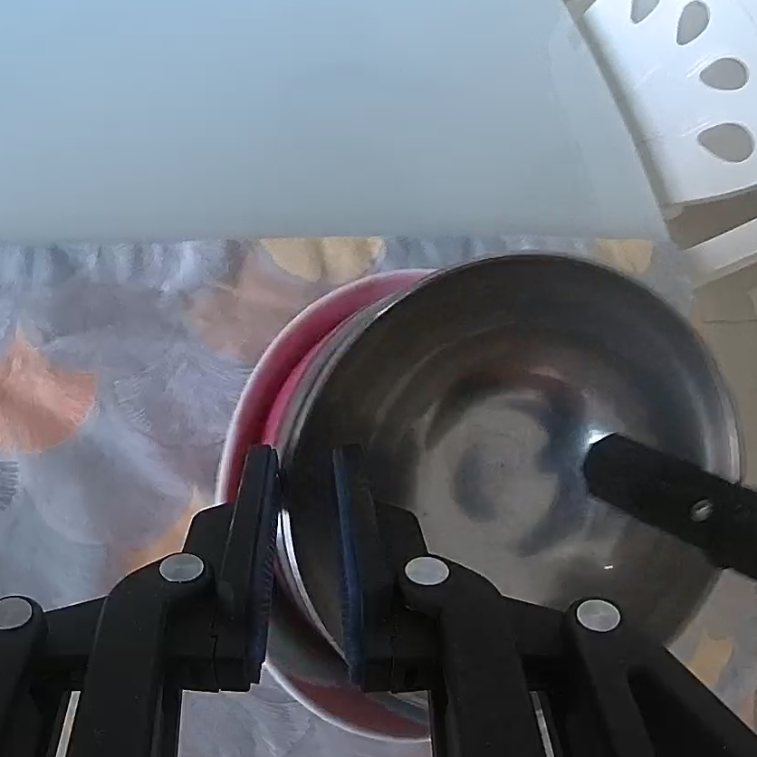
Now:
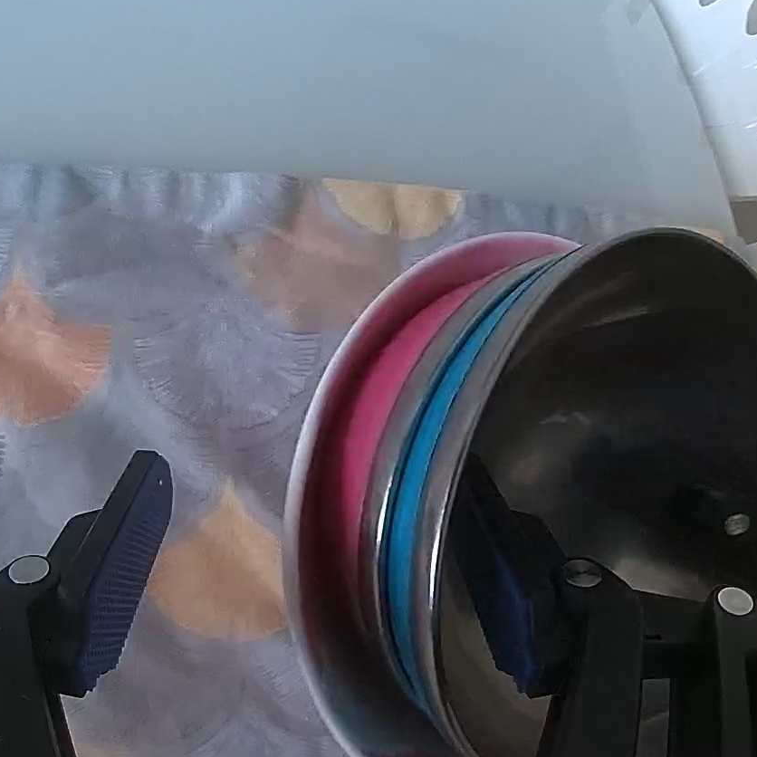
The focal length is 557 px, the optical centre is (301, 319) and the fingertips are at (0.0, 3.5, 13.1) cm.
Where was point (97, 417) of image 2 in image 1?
[87, 444]
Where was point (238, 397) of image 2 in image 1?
[199, 422]
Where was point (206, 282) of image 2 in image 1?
[169, 332]
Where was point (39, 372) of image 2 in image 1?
[40, 411]
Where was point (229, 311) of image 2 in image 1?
[188, 354]
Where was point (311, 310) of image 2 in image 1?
[253, 347]
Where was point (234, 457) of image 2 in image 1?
[197, 469]
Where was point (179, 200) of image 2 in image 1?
[143, 267]
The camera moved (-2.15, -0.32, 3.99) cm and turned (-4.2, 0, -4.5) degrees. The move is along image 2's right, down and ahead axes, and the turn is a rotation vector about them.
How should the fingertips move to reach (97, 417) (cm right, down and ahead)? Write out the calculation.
Same point in image 1: (87, 444)
Lens distortion: too large to triangulate
Estimated depth ≈ 14.9 cm
Right of the camera ≈ -5.8 cm
Down from the camera ≈ 2.8 cm
Offset = (right, down, depth) − fingertips = (-5.8, 2.8, 14.9) − (0.0, 3.5, 13.1) = (-5.8, -0.7, 1.8) cm
Between the fingers? no
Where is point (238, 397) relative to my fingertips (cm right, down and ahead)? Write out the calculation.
Same point in image 1: (199, 422)
Lens distortion: too large to triangulate
Estimated depth ≈ 16.2 cm
Right of the camera = (x − centre x) × depth / focal length = (238 − 301) × 16.2 / 557 = -1.8 cm
Down from the camera = (y − centre y) × depth / focal length = (397 − 319) × 16.2 / 557 = 2.3 cm
Offset = (right, down, depth) − fingertips = (-1.8, 2.3, 16.2) − (0.0, 3.5, 13.1) = (-1.8, -1.2, 3.1) cm
Between the fingers? no
